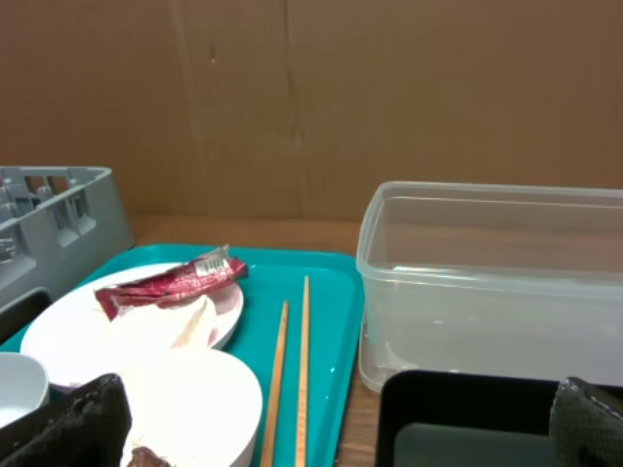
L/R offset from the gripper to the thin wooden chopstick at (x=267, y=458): Left: 0.05 m
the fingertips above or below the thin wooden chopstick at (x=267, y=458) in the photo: Above
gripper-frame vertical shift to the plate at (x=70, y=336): Down: 0.17 m
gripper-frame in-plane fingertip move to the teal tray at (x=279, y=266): Left: 0.07 m; down: 0.17 m
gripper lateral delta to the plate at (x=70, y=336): Left: 0.24 m
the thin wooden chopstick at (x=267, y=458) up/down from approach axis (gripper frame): Down: 0.18 m
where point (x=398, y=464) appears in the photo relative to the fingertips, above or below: Below
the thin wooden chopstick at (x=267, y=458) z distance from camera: 0.28 m
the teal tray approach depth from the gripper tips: 0.38 m
